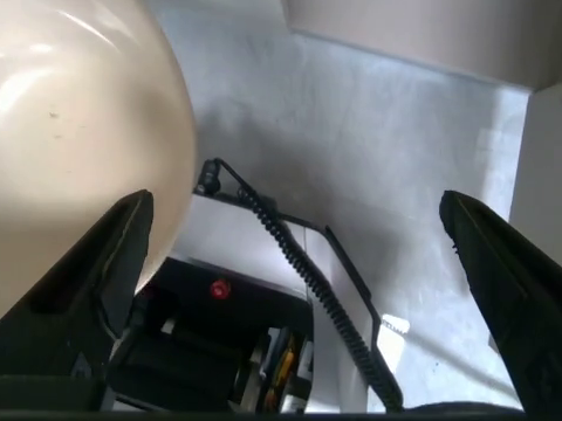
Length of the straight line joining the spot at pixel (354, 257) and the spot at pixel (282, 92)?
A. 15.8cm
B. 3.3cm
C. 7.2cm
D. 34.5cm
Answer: D
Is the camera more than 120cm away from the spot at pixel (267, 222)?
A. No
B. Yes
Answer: A
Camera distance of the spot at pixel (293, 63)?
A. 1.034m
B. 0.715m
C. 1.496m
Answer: B
